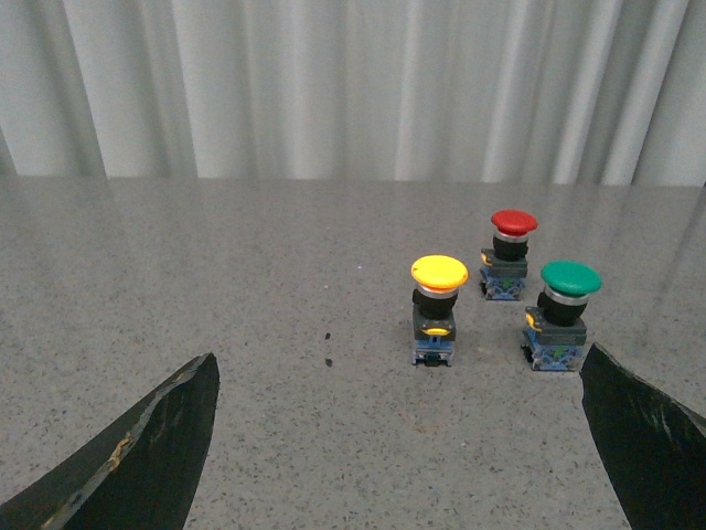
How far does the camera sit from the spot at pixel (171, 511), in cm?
8.0 cm

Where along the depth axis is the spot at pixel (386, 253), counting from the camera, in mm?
478 mm

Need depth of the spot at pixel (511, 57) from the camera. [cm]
60.9 cm

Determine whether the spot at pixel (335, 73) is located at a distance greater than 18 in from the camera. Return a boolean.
True

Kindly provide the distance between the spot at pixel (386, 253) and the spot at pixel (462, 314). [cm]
12.7 cm

